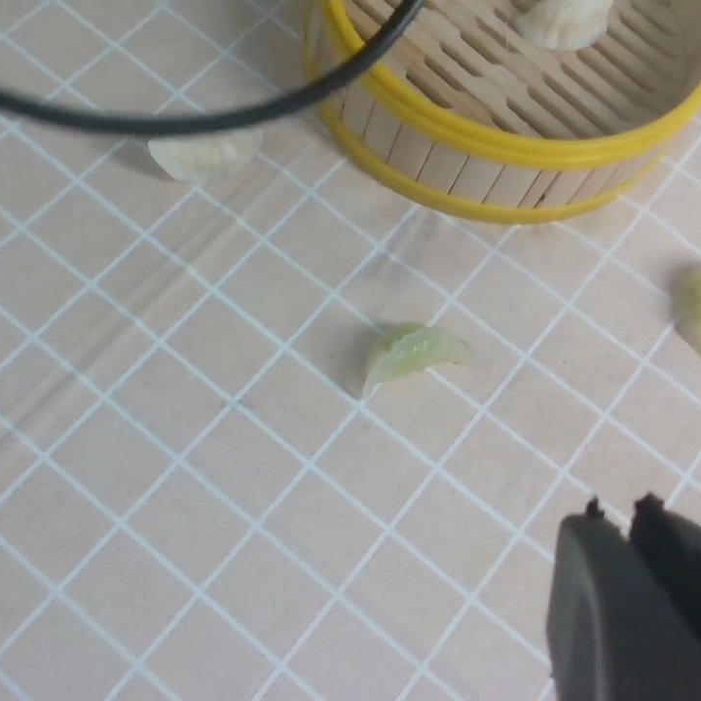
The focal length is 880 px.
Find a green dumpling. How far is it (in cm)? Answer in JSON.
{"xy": [408, 351], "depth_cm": 42.8}
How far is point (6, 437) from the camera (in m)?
0.422
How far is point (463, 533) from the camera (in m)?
0.422
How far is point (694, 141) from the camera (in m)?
0.526
